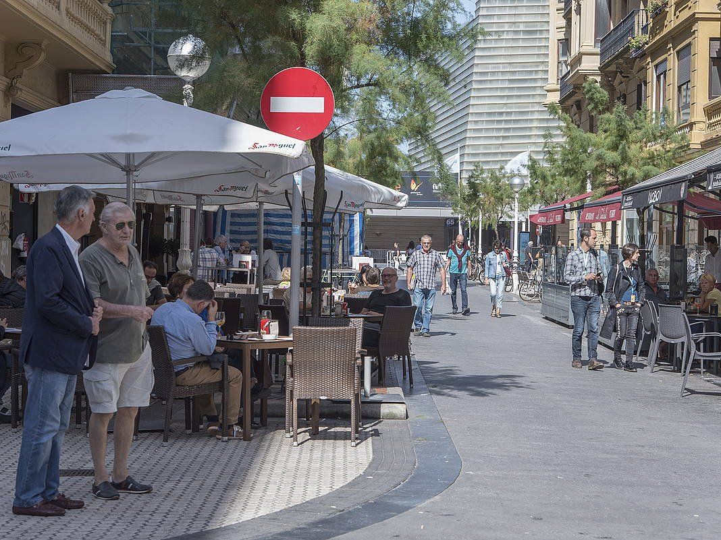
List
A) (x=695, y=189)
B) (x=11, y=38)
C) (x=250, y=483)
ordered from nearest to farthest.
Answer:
(x=250, y=483), (x=11, y=38), (x=695, y=189)

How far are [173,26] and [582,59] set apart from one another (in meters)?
28.7

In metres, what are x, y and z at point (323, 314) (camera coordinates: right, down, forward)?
(-0.44, 0.53, 11.68)

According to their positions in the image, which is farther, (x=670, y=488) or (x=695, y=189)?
(x=695, y=189)

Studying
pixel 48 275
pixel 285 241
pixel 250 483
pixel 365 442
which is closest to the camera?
pixel 48 275

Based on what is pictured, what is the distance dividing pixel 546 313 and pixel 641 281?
9.51 meters

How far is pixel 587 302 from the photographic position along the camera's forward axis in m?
13.6

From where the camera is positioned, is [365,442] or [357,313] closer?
[365,442]

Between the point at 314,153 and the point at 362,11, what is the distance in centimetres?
158

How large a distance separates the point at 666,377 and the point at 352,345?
261 inches

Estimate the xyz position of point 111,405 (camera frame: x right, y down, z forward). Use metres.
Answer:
(-1.46, 0.80, 5.81)

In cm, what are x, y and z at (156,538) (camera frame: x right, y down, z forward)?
(-107, 141, 519)

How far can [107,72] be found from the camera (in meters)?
19.8

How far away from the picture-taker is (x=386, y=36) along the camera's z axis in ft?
35.8

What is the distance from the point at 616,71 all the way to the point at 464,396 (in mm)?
27467

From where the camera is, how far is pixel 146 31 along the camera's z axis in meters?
23.5

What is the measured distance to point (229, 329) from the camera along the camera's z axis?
38.1 ft

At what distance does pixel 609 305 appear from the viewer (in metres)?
15.6

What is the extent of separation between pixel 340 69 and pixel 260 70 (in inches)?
34.1

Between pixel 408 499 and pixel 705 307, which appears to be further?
pixel 705 307

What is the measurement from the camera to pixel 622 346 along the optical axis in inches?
612

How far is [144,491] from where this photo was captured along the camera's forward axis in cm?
615
